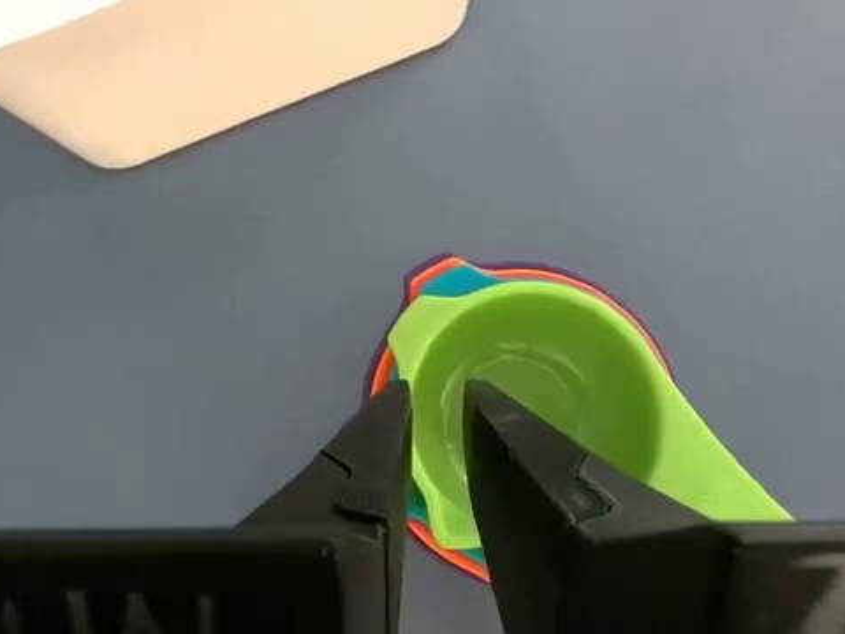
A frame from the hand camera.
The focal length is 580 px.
(1) Tell me the distance from the viewpoint to the green cup near (x=541, y=397). [mm] Just the number.
Solution: 151
(2) Find the left/right offset of the green cup near (x=541, y=397) relative to the tips of the gripper. [mm] Just the number. Use signs: + is right.
Solution: 28
